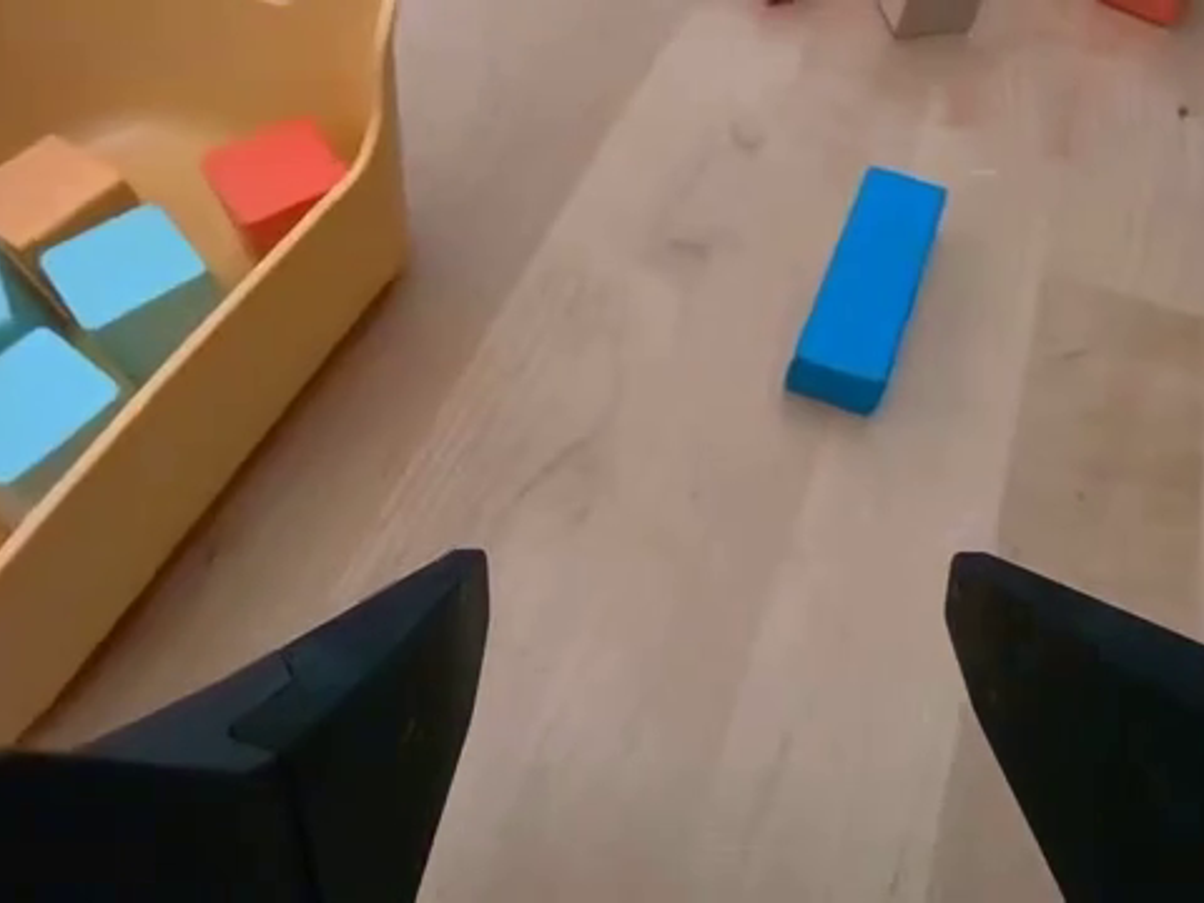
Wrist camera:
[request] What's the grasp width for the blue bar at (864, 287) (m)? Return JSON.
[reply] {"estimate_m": 0.025}
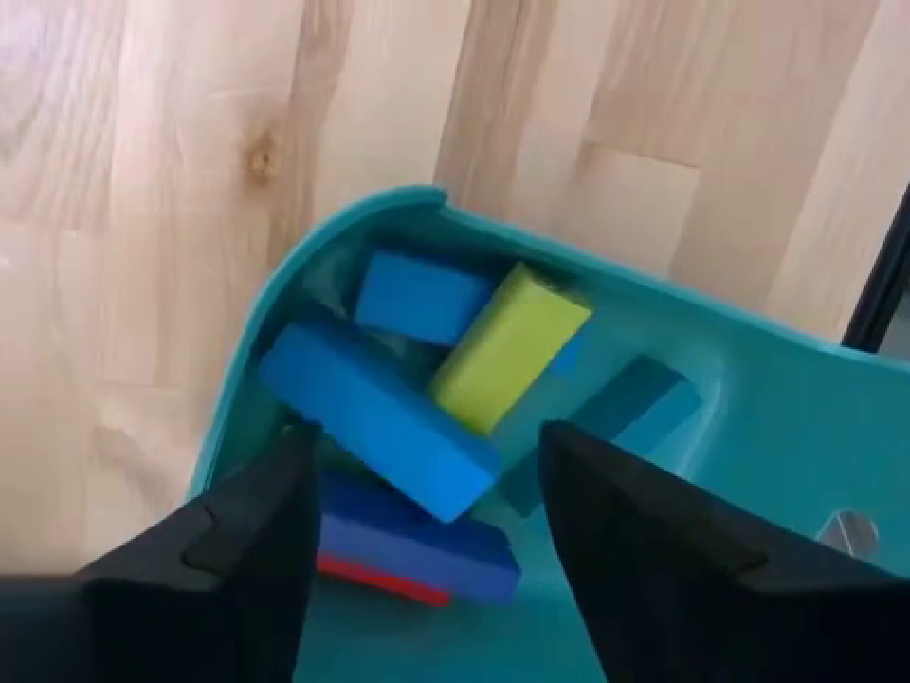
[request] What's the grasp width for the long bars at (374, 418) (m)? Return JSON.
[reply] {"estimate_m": 0.027}
